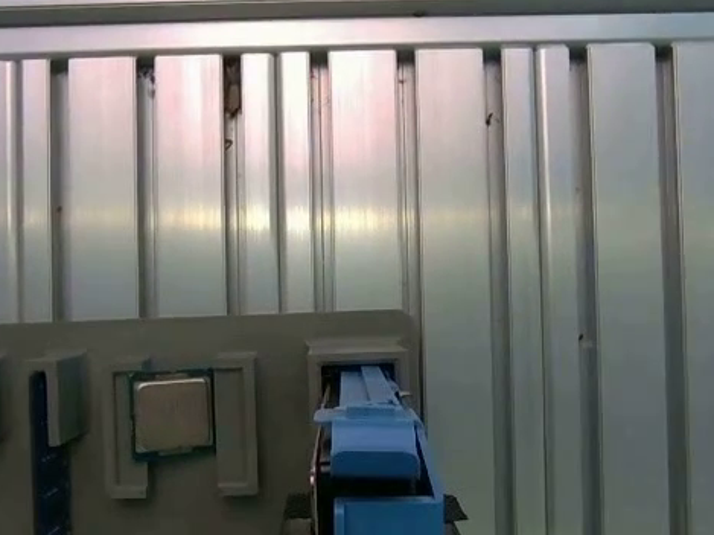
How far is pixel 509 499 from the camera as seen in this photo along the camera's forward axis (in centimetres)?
27.4

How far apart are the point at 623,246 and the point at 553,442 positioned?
3.76 inches

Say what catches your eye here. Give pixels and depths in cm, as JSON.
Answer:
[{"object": "memory stick", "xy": [51, 499], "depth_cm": 24.0}, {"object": "processor chip", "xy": [172, 415], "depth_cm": 25.0}]

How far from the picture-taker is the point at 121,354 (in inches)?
10.19

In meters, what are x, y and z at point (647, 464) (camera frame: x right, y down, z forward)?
(0.132, 0.090, 0.277)

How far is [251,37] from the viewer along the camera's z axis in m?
0.279

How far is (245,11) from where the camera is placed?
0.283 meters

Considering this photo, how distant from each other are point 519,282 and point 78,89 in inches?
8.73

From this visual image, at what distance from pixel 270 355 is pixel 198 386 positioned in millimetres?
33

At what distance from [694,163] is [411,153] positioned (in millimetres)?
131

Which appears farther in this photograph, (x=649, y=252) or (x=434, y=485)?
(x=649, y=252)

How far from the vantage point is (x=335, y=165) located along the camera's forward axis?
27.7 centimetres

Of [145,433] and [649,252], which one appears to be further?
[649,252]

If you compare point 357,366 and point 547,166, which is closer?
point 357,366

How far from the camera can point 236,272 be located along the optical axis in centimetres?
27.4

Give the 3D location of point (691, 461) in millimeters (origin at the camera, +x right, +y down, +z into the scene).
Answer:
(152, 88, 277)

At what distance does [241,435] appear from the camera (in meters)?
0.253

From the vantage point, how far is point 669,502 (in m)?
0.278
